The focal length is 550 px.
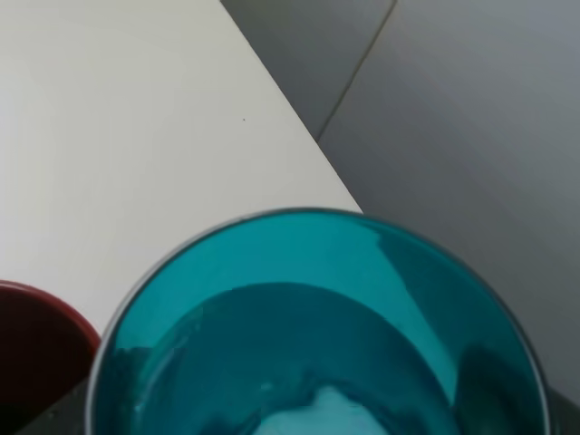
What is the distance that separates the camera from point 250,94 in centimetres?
39.2

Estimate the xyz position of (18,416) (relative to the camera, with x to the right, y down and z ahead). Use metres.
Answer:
(-0.115, 0.083, 0.234)

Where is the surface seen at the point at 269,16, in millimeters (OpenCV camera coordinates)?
(-24, -213, 586)

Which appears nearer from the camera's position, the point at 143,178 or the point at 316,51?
the point at 143,178

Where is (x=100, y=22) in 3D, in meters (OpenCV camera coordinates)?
(-0.130, -0.133, 0.377)

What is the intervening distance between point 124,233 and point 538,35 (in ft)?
0.994

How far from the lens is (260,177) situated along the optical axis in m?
0.355

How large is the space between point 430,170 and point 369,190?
0.261ft

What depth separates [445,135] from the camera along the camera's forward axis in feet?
1.518

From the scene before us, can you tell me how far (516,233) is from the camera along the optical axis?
1.446 ft

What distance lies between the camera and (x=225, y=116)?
37.2cm

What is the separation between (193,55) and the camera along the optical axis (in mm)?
393

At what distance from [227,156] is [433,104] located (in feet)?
0.659

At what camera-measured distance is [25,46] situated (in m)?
0.343

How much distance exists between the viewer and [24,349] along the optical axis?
0.211 meters

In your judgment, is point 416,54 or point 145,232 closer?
point 145,232

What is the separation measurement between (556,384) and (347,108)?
304 millimetres

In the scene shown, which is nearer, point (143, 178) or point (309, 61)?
point (143, 178)

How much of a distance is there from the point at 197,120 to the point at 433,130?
0.700ft

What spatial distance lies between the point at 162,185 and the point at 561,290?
0.309 metres

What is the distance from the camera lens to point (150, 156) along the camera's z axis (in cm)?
33.2
